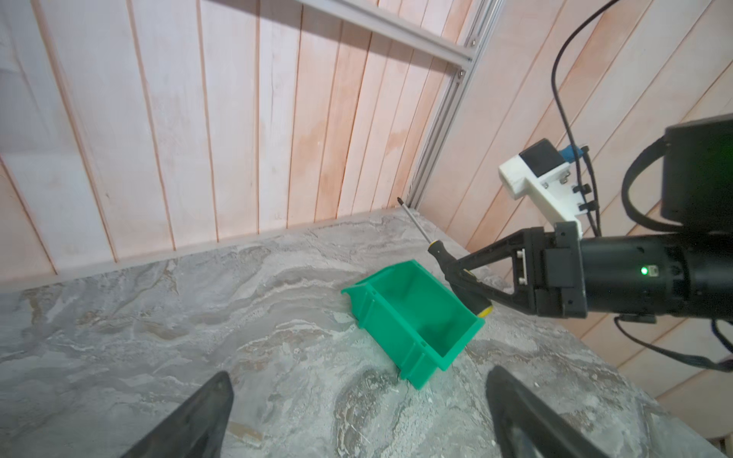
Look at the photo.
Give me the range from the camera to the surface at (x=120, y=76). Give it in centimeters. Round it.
About 30 centimeters

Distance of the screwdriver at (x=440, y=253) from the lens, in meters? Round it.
About 0.26 meters

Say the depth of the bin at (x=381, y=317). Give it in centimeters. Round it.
About 36 centimeters

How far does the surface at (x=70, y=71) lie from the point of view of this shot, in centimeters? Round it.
About 27 centimeters

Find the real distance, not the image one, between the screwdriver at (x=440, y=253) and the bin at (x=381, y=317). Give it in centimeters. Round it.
About 14 centimeters

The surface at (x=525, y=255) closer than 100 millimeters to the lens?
No

